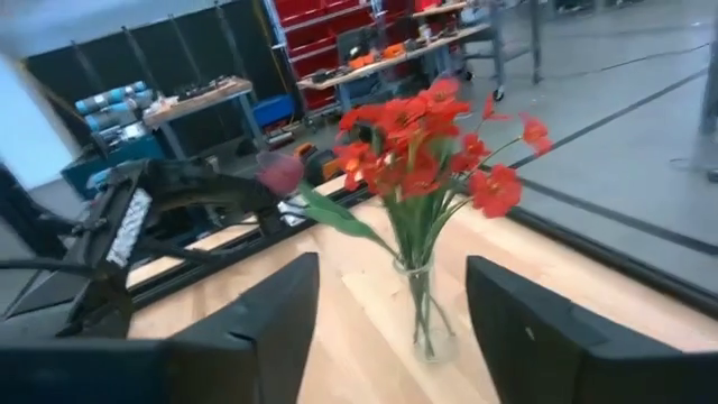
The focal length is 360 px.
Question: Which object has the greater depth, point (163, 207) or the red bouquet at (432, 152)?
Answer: Point (163, 207), I'd say.

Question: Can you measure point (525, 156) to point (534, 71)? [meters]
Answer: It comes to 1.92 m.

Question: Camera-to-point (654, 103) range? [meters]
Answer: I'd say 2.73 m.

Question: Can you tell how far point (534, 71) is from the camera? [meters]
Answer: 3.97 m from the camera.

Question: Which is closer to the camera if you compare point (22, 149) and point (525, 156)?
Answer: Point (525, 156) is closer to the camera.

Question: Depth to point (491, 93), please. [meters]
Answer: It's about 3.88 m away.

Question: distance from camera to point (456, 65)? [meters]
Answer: About 4.41 m from the camera.

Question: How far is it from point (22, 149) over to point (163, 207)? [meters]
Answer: Around 5.32 m, point to point.

